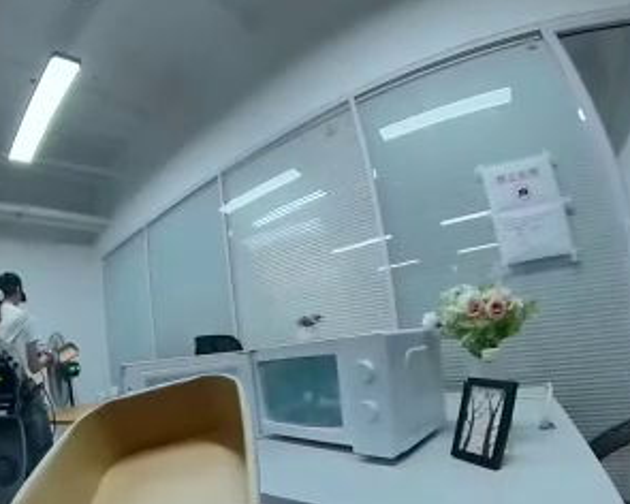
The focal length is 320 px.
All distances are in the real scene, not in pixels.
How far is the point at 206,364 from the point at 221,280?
1.575 metres

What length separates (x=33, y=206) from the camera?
282.2 cm

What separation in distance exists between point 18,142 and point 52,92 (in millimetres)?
601

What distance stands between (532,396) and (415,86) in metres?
1.583

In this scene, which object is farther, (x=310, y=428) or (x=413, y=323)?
(x=413, y=323)

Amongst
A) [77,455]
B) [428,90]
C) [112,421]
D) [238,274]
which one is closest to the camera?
[77,455]

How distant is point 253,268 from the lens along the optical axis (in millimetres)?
2122

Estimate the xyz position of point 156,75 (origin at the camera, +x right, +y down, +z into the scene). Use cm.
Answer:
(-133.3, -167.9, 271.9)

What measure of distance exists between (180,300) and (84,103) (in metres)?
2.178

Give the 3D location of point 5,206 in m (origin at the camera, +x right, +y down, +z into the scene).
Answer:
(-3.058, -0.707, 2.499)

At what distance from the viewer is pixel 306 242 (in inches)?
76.51

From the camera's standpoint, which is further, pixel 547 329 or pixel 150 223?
pixel 150 223

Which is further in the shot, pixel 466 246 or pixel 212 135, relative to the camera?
pixel 212 135

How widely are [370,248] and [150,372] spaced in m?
1.306

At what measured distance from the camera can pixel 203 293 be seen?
92.46 inches

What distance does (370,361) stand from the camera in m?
0.581

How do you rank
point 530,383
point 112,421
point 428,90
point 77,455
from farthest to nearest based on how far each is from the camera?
point 428,90 → point 530,383 → point 112,421 → point 77,455

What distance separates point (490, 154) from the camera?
1.516 meters

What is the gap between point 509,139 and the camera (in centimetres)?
148.2

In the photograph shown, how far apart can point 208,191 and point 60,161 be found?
164.3 centimetres

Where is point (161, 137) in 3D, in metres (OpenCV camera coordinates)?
(-1.429, -1.178, 2.992)

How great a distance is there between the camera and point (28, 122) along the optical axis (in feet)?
6.137

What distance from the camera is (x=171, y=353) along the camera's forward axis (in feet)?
8.018
